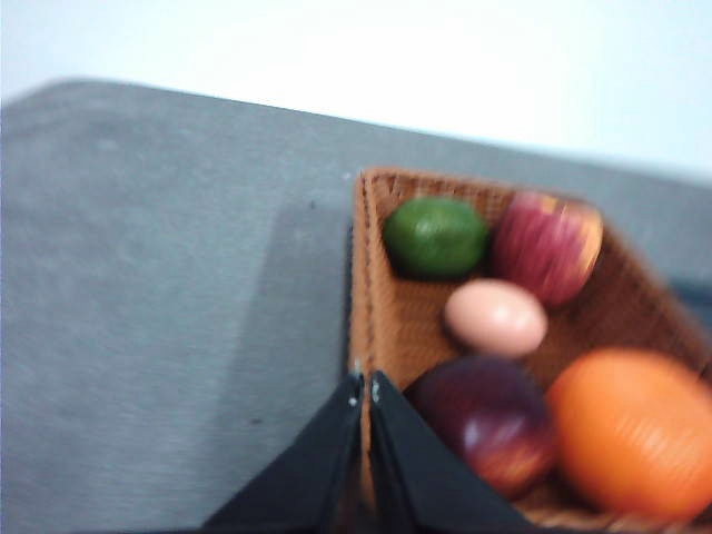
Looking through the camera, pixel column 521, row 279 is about 34.7 cm away.
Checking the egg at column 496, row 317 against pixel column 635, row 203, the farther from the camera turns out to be pixel column 635, row 203.
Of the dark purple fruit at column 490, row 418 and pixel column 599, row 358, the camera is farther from pixel column 599, row 358.
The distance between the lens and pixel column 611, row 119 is 72.6 cm.
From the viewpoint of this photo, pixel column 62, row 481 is 21.2 cm away.
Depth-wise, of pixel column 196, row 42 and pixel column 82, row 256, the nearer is pixel column 82, row 256.
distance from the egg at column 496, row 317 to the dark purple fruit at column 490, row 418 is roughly 10.5 cm
